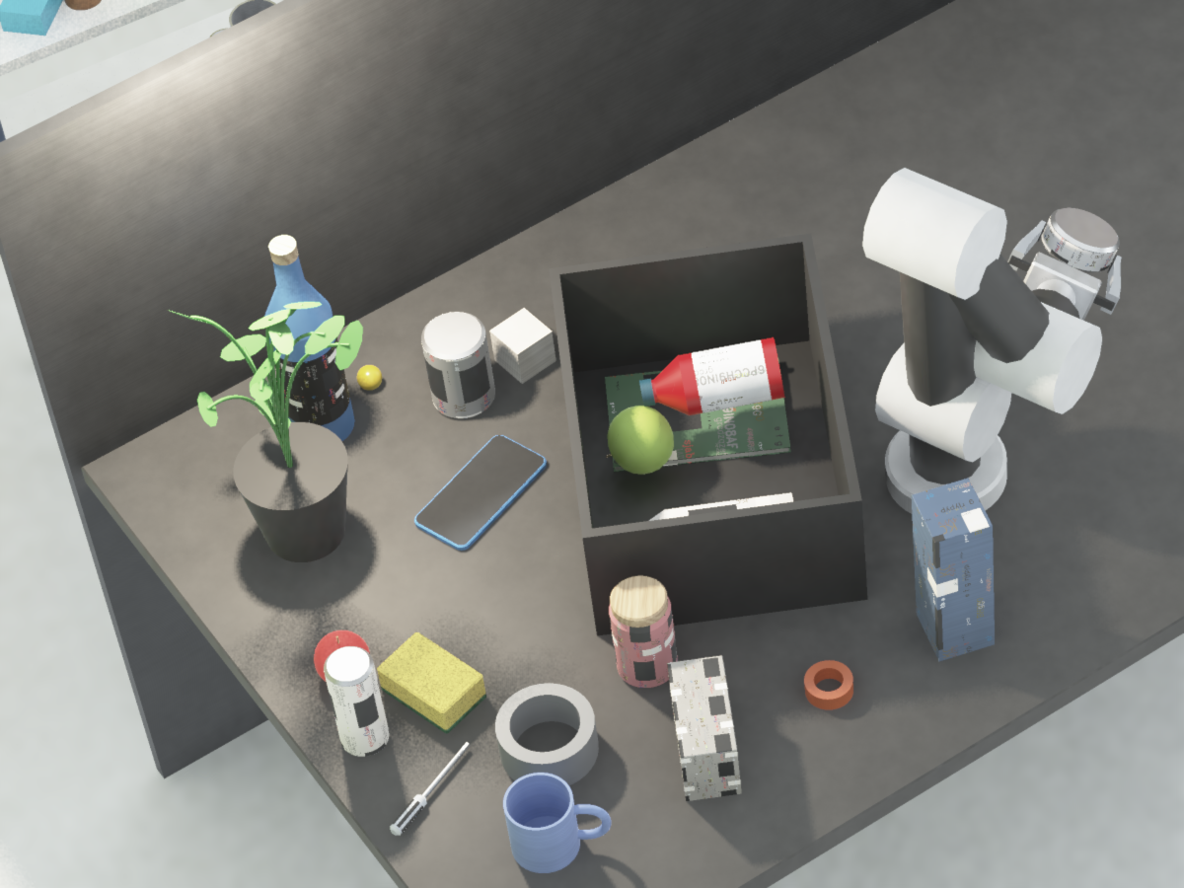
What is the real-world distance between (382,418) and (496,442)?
0.479ft

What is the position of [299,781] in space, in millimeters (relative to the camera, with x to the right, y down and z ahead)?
(-374, 432, 4821)

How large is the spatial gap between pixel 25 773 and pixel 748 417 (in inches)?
45.74

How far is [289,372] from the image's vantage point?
4261 mm

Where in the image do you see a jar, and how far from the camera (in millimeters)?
[642,631], 4007 millimeters

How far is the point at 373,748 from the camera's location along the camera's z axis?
4049mm

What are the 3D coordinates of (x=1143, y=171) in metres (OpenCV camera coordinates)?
(0.661, -0.327, 4.526)

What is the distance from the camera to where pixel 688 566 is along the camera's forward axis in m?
4.066

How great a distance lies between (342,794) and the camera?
403.1cm

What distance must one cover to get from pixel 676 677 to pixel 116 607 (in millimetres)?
889

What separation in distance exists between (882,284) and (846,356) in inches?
4.74

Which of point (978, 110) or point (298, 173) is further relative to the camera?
point (978, 110)

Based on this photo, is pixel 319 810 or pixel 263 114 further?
pixel 319 810

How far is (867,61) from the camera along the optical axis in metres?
4.692

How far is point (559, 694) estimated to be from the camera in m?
4.032

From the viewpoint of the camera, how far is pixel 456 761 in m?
4.036

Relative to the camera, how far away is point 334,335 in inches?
156.77

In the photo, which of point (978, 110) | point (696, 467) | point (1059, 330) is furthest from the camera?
point (978, 110)

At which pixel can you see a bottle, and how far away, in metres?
(318, 371), 4.260 metres
